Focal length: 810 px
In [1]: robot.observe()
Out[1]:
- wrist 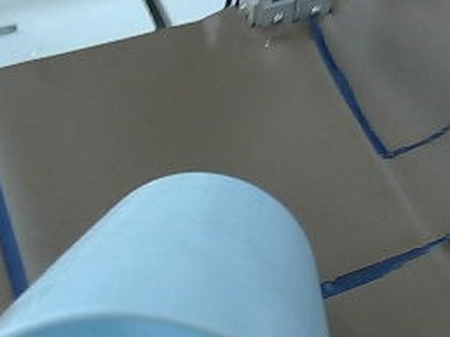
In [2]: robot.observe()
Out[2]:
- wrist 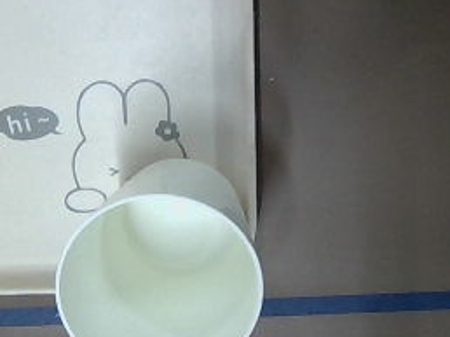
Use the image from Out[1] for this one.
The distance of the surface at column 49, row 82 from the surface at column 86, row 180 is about 8.7cm.
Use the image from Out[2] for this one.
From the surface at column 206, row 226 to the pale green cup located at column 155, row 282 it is 3.5cm.
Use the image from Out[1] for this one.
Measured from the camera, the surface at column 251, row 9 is 58.7cm away.
